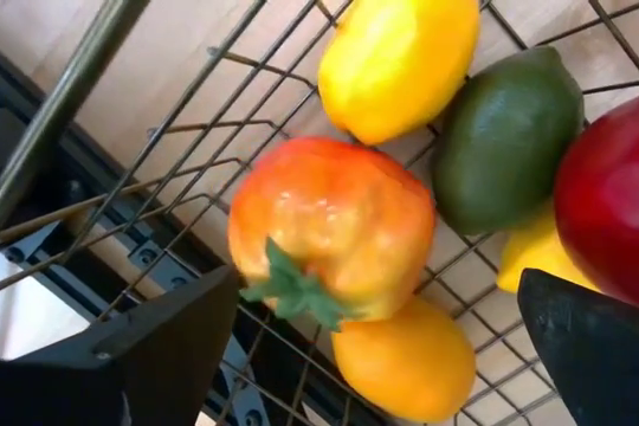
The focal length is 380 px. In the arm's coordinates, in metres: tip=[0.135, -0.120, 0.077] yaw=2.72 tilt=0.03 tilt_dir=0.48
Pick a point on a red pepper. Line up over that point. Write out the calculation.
Red pepper: pixel (630, 184)
Going straight down, the gripper lands at: (362, 261)
Error right in the image ≈ 0.066 m
Error up in the image ≈ 0.031 m
Image right, in the arm's axes = (cos(yaw), sin(yaw)) = (cos(2.72), sin(2.72)) = (-0.912, 0.409)
Image up, in the arm's axes = (-sin(yaw), cos(yaw)) = (-0.409, -0.912)
Move = error right × image right + error up × image up = 0.066 × (-0.912, 0.409) + 0.031 × (-0.409, -0.912) = (-0.073, -0.001) m
New position = tip + move = (0.135, -0.120) + (-0.073, -0.001) = (0.062, -0.121) m
Distance to move = √((-0.073)² + (-0.001)²) = 0.073 m
Lined up before the move (within 0.02 m)? 0.073 ≥ 0.02, so no
